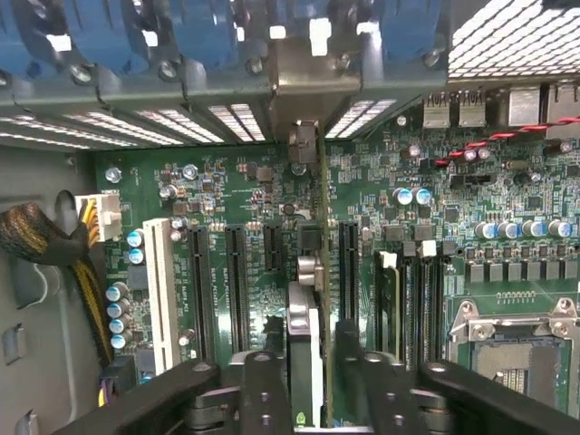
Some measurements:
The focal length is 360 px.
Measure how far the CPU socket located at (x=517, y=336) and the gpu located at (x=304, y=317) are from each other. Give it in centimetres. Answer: 14.4cm.
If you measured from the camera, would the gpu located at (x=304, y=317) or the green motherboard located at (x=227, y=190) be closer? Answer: The gpu.
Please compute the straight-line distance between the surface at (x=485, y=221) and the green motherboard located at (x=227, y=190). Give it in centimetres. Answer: 14.3cm.
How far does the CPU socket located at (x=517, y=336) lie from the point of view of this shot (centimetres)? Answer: 20.2cm.
